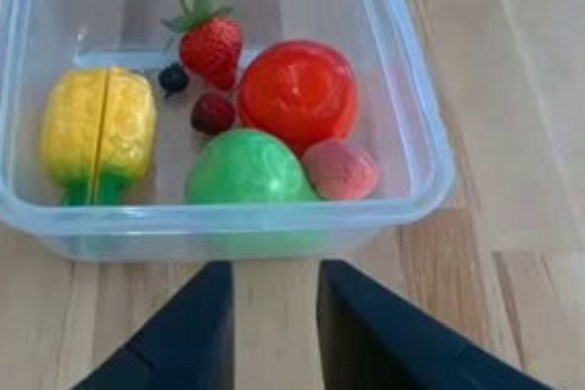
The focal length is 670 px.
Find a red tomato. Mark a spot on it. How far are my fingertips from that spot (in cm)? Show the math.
Where the fingertips would meet: pixel (280, 292), depth ~ 10.9 cm
Red tomato: pixel (296, 91), depth ~ 28.9 cm
Ahead = object depth - fingertip depth = 28.9 - 10.9 = 18.0 cm
Right of the fingertips ~ 2.5 cm
Down from the fingertips ~ -5.6 cm
Total distance = sqrt(ahead**2 + right**2 + down**2) = sqrt(18.0**2 + 2.5**2 + (-5.6)**2) = 19.0 cm
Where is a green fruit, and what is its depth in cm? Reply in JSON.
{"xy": [247, 173], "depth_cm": 25.7}
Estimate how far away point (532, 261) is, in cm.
30.9
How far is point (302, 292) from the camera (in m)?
0.290
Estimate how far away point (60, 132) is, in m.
0.273
